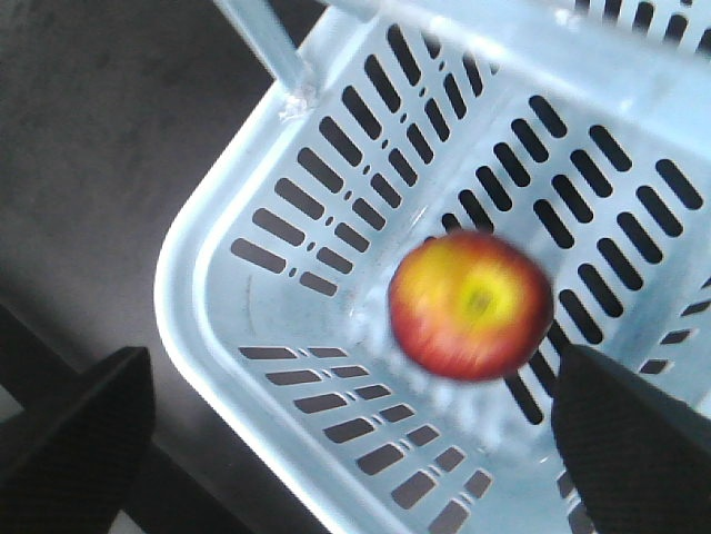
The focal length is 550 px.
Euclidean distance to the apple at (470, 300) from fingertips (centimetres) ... 14.8
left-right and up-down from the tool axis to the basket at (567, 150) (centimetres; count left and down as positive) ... (-12.7, -0.9)
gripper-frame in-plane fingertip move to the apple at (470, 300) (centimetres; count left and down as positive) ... (-5.6, 4.3)
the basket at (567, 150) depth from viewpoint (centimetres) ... 32.5
